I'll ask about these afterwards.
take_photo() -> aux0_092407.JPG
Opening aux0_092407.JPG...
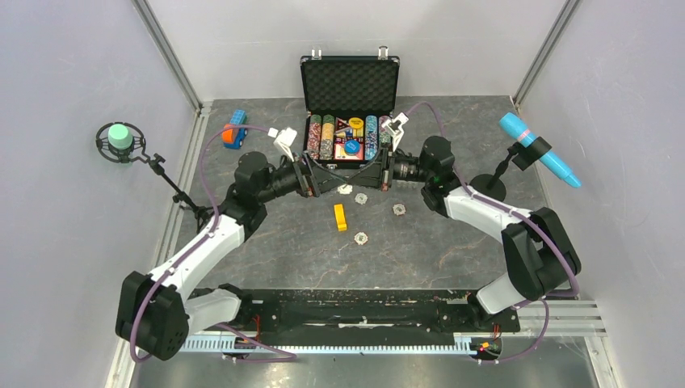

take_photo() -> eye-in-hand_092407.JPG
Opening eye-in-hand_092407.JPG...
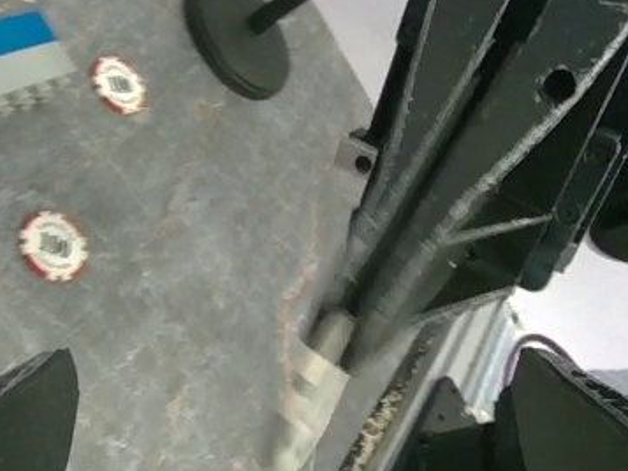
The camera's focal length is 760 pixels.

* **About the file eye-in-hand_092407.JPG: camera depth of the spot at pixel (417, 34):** 212 mm.
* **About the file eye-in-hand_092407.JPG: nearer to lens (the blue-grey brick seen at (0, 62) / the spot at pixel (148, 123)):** The blue-grey brick seen at (0, 62).
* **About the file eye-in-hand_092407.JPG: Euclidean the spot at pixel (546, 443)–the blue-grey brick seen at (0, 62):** 355 mm.
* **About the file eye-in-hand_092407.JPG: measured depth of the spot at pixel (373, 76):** 792 mm.
